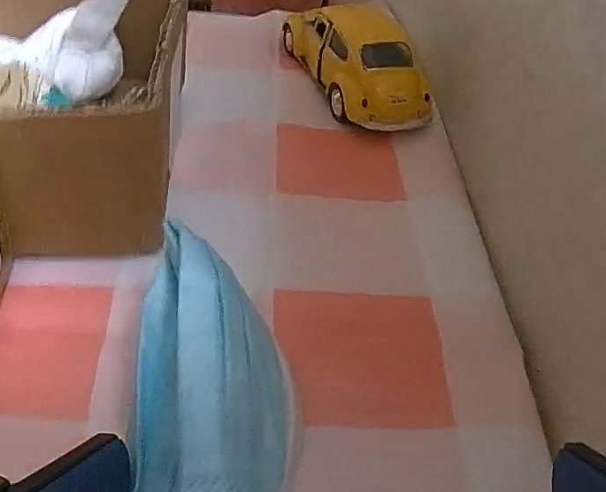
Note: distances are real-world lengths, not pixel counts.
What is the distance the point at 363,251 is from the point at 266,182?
55 millimetres

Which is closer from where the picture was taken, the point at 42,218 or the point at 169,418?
the point at 169,418

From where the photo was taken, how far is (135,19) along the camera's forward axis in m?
0.300

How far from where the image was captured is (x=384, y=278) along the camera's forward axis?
0.784 feet

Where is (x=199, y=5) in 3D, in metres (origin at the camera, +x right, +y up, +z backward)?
(-0.159, 0.364, -0.945)

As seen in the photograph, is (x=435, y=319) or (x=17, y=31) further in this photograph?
(x=17, y=31)

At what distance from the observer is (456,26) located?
312 millimetres

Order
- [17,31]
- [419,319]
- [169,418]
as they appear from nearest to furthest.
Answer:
[169,418]
[419,319]
[17,31]

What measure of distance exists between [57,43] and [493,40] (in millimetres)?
192

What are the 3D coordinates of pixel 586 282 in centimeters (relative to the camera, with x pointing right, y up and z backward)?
(8.5, -1.0, -18.5)

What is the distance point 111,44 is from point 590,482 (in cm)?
26.5

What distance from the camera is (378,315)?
0.738 feet

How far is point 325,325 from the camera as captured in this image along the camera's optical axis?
0.219 metres

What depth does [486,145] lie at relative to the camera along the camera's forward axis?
27.0 centimetres

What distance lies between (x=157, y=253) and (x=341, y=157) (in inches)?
3.99

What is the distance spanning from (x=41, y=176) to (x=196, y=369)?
0.102 metres

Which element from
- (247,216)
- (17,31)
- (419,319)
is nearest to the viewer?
(419,319)

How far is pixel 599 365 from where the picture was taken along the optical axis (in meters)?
0.173

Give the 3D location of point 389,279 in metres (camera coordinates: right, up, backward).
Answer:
(0.032, -0.012, -0.239)

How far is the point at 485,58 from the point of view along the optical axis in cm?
27.5

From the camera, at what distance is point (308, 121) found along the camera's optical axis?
317 millimetres

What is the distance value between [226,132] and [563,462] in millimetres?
229

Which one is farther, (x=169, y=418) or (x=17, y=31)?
(x=17, y=31)
